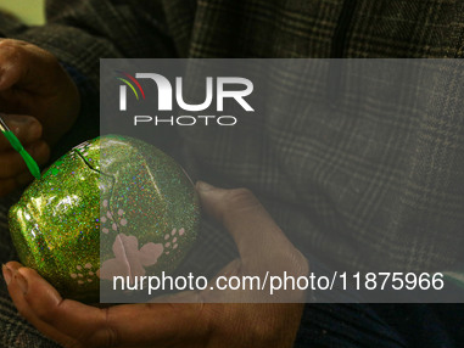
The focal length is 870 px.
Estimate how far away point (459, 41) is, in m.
0.414
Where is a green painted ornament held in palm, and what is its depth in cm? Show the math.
Pixel: (106, 215)
Endpoints: (16, 245), (194, 189)
Size in the image = √((194 − 16)² + (245 − 189)²) = 187 px
Physical size ≈ 8.5 cm
Distance = focal length × physical size ÷ size in the image = 870 × 8.5 ÷ 187 = 39.5 cm
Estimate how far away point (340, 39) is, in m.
0.469
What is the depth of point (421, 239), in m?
0.439
